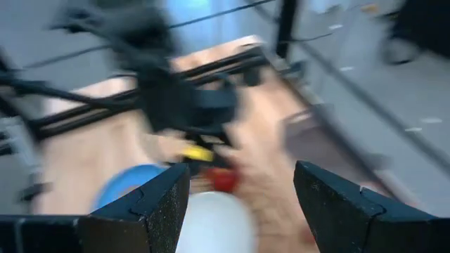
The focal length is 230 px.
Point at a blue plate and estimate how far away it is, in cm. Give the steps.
Position in the image: (139, 174)
Endpoints: (97, 198), (155, 165)
Span in the image = √((155 − 97)² + (198 − 165)²) = 67 px
Actual span ≈ 14.2 cm
Distance = focal length × actual span / span in the image = 230 × 14.2 / 67 = 48.7 cm
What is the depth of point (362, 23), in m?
2.521
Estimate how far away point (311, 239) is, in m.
0.430
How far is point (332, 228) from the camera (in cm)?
7.8
